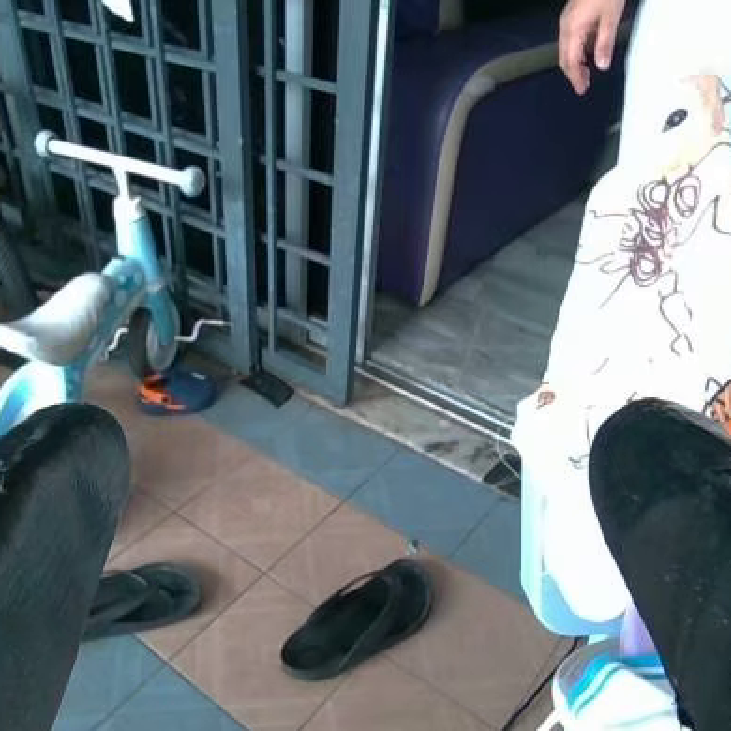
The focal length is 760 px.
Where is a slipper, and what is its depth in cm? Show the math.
Position in the image: (381, 606)
Opposite edges: (284, 661), (429, 583)
Apparent size = √((429 − 284)² + (661 − 583)²) = 165 px
True size ≈ 22.2 cm
Depth = focal length × true size / apparent size = 760 × 22.2 / 165 = 102.3 cm
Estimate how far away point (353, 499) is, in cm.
117.4
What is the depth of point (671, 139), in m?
0.316
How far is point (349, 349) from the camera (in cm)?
126.7
